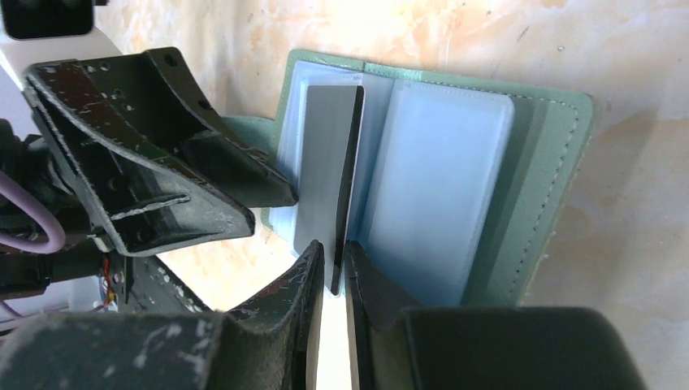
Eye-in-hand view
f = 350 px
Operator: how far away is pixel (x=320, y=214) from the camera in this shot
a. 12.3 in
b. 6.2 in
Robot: b.
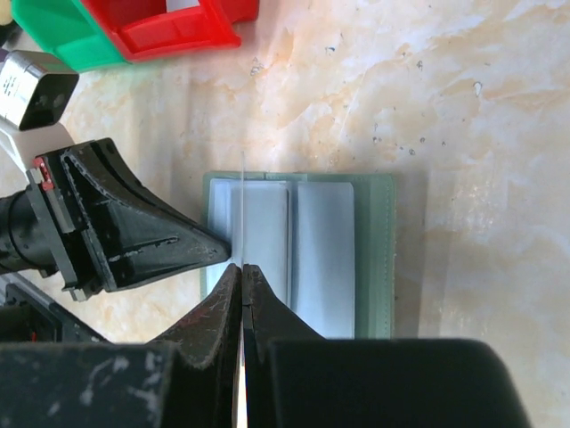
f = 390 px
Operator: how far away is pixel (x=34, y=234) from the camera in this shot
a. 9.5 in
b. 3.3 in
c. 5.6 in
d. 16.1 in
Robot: a.
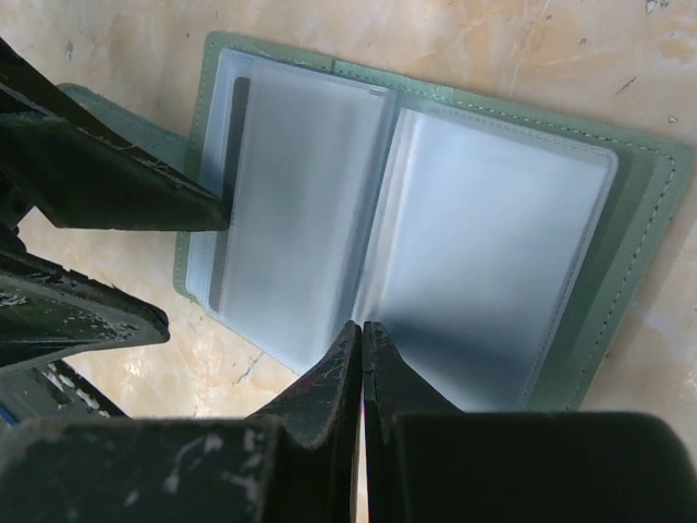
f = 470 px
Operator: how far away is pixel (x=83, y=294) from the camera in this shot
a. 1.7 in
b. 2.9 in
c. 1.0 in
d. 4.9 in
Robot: d.
